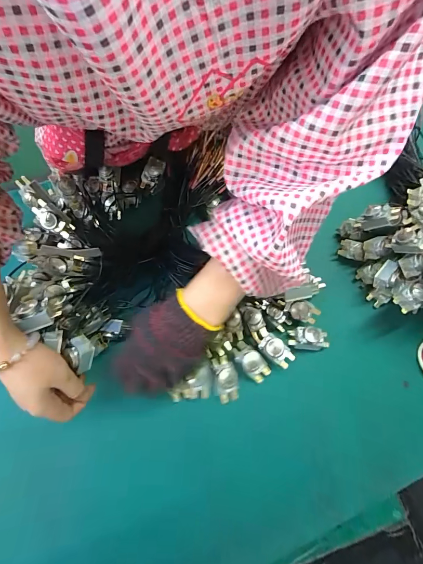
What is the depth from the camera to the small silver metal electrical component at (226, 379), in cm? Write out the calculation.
Opposite edges: (222, 355), (229, 402)
True span across the line of sight ≈ 6.5 cm
Span in the image = √((229 − 222)² + (402 − 355)²) = 48 px
Focal length ≈ 300 px
Distance = focal length × true span / span in the image = 300 × 6.5 / 48 = 40.6 cm
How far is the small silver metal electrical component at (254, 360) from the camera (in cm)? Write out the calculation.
Opposite edges: (236, 344), (264, 378)
True span across the line of sight ≈ 6.1 cm
Span in the image = √((264 − 236)² + (378 − 344)²) = 44 px
Distance = focal length × true span / span in the image = 300 × 6.1 / 44 = 41.6 cm
